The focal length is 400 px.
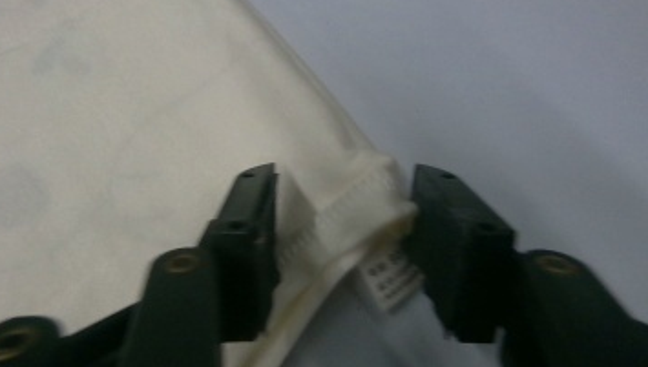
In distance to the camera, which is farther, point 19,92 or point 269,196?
point 19,92

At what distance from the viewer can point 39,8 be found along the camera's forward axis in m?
0.146

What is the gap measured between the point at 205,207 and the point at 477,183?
0.252ft

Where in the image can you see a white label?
(391, 278)

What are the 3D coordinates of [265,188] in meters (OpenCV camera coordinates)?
(-0.012, 0.001, 0.084)

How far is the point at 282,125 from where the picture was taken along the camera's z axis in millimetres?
103

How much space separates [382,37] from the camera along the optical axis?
134mm

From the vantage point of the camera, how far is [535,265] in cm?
6.9

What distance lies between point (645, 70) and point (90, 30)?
186 mm

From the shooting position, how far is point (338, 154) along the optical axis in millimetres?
98

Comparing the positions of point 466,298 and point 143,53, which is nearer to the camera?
point 466,298

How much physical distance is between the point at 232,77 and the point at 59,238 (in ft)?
0.235

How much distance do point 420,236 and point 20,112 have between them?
135 mm

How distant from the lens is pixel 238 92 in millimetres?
127

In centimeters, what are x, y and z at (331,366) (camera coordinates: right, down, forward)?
(0.2, 4.4, 9.7)

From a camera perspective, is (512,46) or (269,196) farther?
(512,46)

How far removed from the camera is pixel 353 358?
97mm

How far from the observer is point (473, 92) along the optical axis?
4.88 inches
